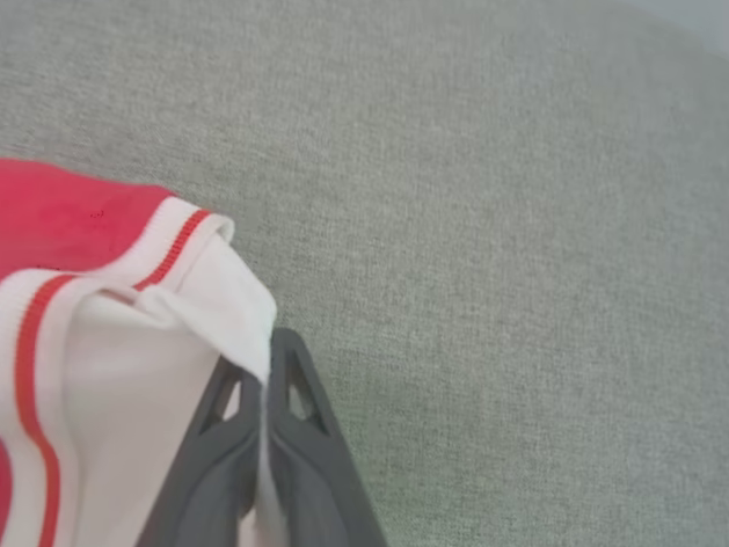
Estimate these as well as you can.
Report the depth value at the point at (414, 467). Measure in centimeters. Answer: 18.6cm.
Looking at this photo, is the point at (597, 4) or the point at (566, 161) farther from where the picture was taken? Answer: The point at (597, 4).
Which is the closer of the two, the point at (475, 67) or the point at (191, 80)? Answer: The point at (191, 80).
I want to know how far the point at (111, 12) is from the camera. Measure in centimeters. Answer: 21.2cm.
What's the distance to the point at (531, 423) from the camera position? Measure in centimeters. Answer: 20.7cm.
